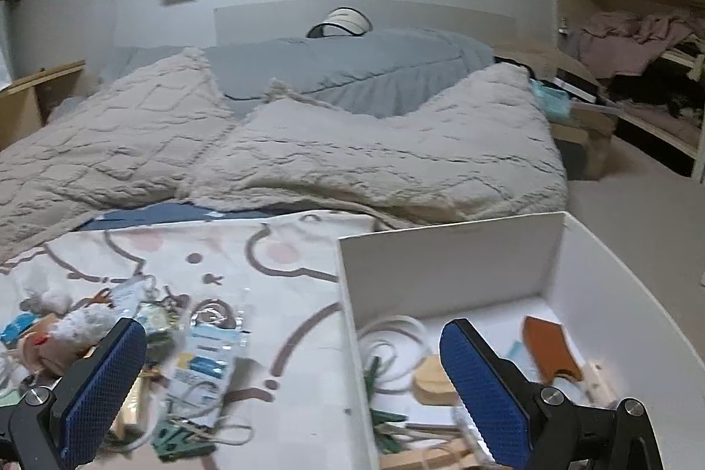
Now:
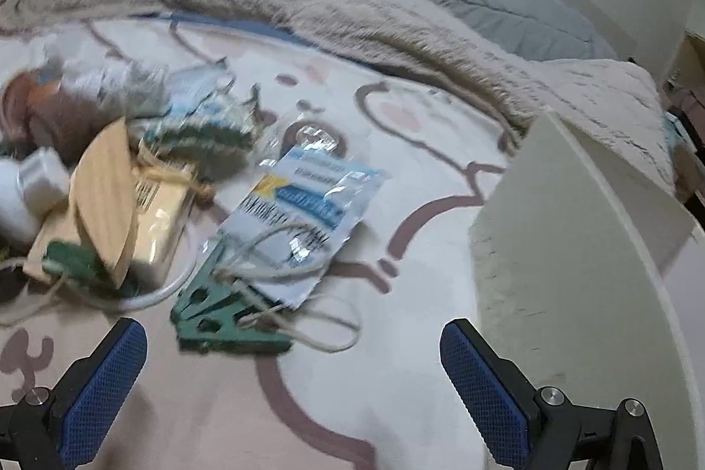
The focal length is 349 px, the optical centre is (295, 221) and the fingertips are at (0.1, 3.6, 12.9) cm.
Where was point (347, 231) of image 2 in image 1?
[228, 377]
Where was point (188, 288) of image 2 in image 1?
[157, 430]
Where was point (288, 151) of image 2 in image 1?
[195, 330]
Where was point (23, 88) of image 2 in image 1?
[31, 342]
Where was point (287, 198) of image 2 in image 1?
[194, 367]
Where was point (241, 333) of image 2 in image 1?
[188, 446]
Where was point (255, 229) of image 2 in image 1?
[183, 389]
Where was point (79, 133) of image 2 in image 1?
[73, 359]
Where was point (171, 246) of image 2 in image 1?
[144, 409]
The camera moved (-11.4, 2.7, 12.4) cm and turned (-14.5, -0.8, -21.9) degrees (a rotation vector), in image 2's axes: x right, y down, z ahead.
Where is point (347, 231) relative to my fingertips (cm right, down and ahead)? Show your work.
Match in image 1: (228, 377)
Lens distortion: too large to triangulate
Depth by eye ≈ 18.1 cm
Right of the camera = (x - centre x) · depth / focal length = (347 - 295) · 18.1 / 349 = 2.7 cm
Down from the camera = (y - centre y) · depth / focal length = (231 - 221) · 18.1 / 349 = 0.5 cm
From the fingertips = (right, down, depth) - fingertips = (2.7, 0.5, 18.1) - (0.1, 3.6, 12.9) = (2.6, -3.1, 5.2) cm
Between the fingers? no
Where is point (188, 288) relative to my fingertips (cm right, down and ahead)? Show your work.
Match in image 1: (157, 430)
Lens distortion: too large to triangulate
Depth by eye ≈ 15.8 cm
Right of the camera ≈ -5.1 cm
Down from the camera ≈ 3.2 cm
From the fingertips = (right, down, depth) - fingertips = (-5.1, 3.2, 15.8) - (0.1, 3.6, 12.9) = (-5.2, -0.4, 2.9) cm
Between the fingers? no
